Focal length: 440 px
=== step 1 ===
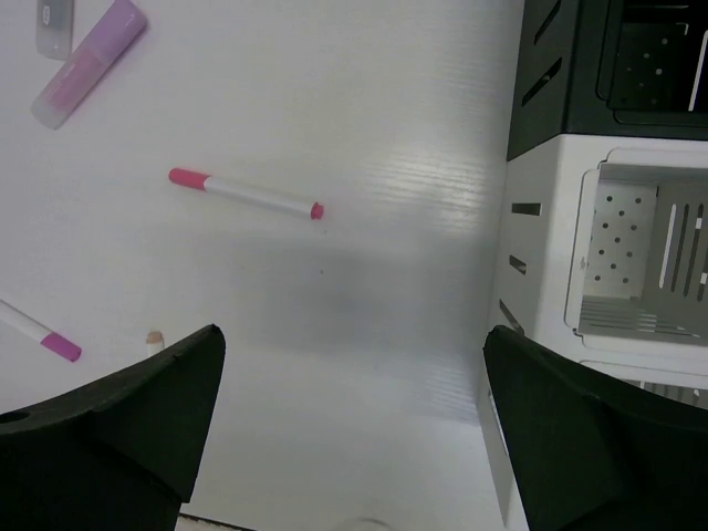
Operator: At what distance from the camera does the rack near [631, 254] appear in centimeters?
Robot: 28.0
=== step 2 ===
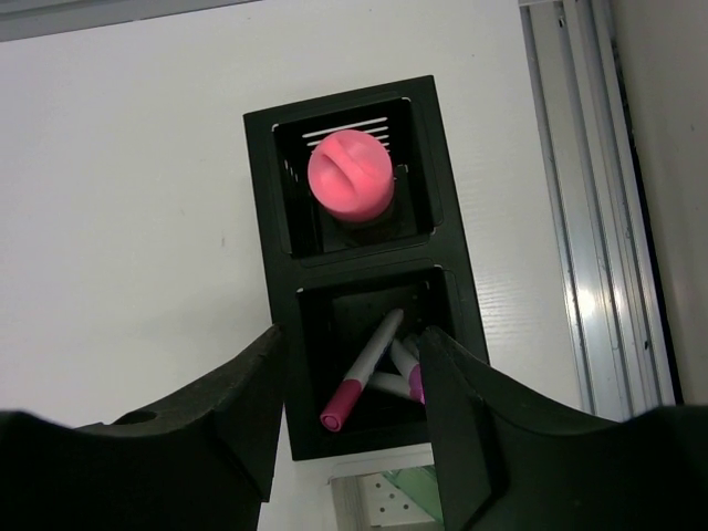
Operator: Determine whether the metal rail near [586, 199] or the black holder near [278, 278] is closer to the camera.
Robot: black holder
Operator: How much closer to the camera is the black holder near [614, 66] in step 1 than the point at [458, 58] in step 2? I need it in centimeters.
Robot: 19.2
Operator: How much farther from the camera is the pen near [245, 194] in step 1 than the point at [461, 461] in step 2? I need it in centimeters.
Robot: 24.1
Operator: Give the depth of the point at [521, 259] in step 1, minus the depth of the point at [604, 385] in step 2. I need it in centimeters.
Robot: -11.0
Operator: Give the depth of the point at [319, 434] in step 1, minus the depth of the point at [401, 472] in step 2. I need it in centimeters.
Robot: 4.9
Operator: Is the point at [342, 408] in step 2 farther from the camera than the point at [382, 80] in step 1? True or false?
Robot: false
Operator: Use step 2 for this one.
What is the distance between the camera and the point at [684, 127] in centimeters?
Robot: 33.2
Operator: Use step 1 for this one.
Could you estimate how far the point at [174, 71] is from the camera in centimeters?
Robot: 32.8
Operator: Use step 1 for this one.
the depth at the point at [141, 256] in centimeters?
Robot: 35.4
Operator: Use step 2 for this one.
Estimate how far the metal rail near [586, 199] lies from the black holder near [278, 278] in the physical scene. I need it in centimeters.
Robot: 27.6
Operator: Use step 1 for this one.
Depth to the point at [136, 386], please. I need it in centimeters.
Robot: 9.1
